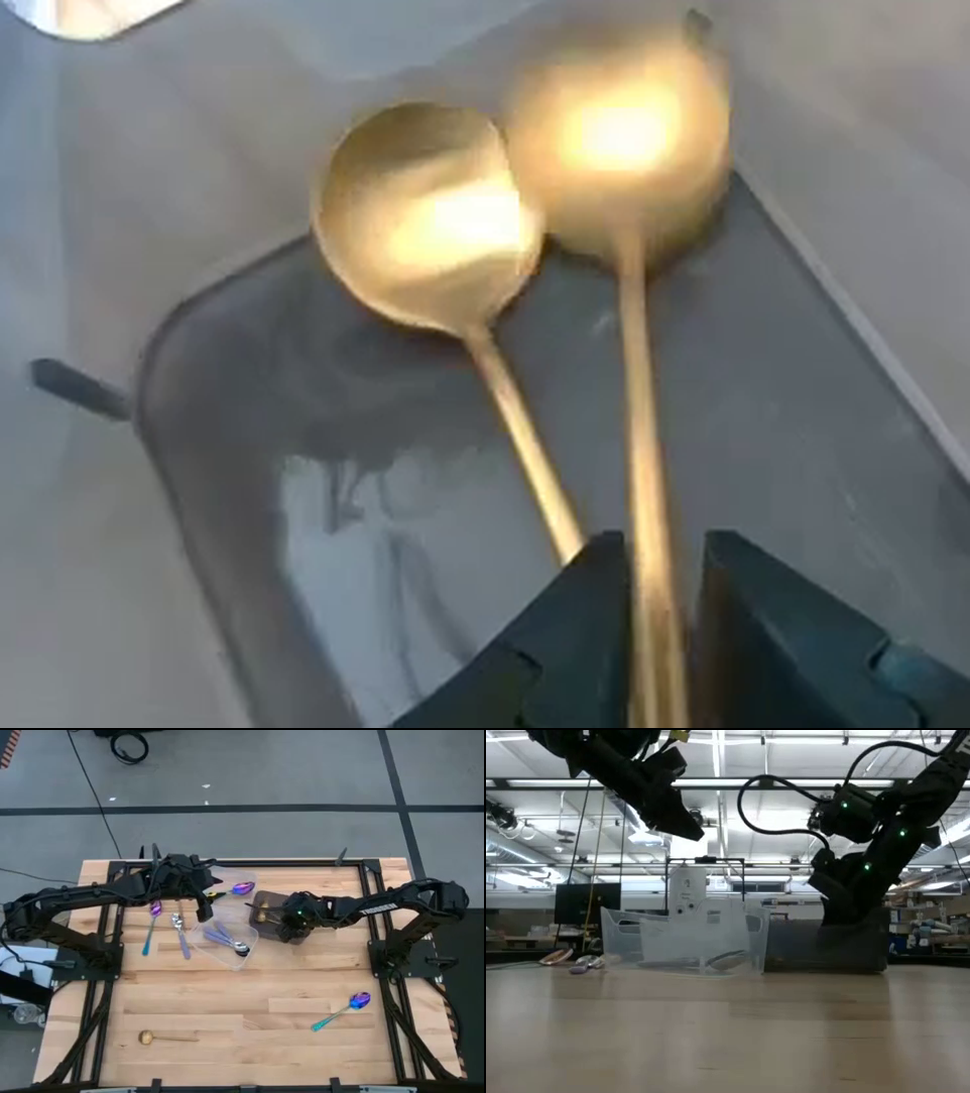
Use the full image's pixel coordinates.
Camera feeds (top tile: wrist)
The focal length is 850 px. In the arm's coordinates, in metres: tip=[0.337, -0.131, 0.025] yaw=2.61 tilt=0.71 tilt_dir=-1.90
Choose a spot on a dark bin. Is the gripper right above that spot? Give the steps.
Dark bin: pixel (915, 438)
Spot straight below the gripper: (688, 581)
Error right in the picture ≈ 0.037 m
Error up in the picture ≈ 0.025 m
Picture right, in the arm's axes = (cos(yaw), sin(yaw)) = (cos(2.61), sin(2.61)) = (-0.862, 0.507)
Picture up, in the arm's axes = (-sin(yaw), cos(yaw)) = (-0.507, -0.862)
Move = error right × picture right + error up × picture up = 0.037 × (-0.862, 0.507) + 0.025 × (-0.507, -0.862) = (-0.045, -0.003) m
Target = tip + move = (0.337, -0.131) + (-0.045, -0.003) = (0.292, -0.134) m
Distance to move = √((-0.045)² + (-0.003)²) = 0.045 m
Lined up (within 0.02 m)? 0.045 ≥ 0.02, so no
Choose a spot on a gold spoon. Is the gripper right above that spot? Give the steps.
Gold spoon: pixel (622, 134)
Spot straight below the gripper: (688, 581)
Error right in the picture ≈ -0.009 m
Error up in the picture ≈ 0.075 m
Picture right, in the arm's axes = (cos(yaw), sin(yaw)) = (cos(2.61), sin(2.61)) = (-0.862, 0.507)
Picture up, in the arm's axes = (-sin(yaw), cos(yaw)) = (-0.507, -0.862)
Move = error right × picture right + error up × picture up = -0.009 × (-0.862, 0.507) + 0.075 × (-0.507, -0.862) = (-0.030, -0.069) m
Target = tip + move = (0.337, -0.131) + (-0.030, -0.069) = (0.307, -0.200) m
Distance to move = √((-0.030)² + (-0.069)²) = 0.075 m
Lined up (within 0.02 m)? 0.075 ≥ 0.02, so no
